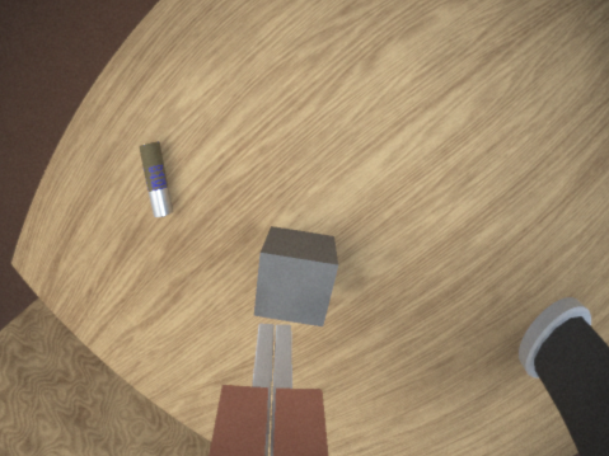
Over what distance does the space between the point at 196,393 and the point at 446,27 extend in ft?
1.246

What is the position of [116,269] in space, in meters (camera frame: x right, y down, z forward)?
(-0.158, 0.033, 0.218)

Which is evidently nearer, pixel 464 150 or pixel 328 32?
pixel 328 32

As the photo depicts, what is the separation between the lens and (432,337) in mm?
228

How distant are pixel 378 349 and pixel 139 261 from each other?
8.25 inches

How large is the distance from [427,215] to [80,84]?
1207 mm

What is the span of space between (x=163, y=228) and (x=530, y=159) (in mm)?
274

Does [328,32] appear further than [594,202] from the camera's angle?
No

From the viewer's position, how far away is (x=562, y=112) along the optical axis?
160mm

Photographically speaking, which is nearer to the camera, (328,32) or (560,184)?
(328,32)

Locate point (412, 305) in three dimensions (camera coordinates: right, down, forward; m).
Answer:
(0.084, 0.058, 0.218)

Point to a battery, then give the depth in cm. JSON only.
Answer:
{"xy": [155, 179], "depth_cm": 17.8}

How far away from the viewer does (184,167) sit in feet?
0.618

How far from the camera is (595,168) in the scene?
170 millimetres

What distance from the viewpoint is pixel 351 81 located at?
16.8cm

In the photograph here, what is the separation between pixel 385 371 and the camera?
0.796 ft

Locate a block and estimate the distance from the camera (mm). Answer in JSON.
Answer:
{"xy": [295, 276], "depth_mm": 165}

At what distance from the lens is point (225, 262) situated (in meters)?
0.211

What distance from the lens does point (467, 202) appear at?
189 millimetres
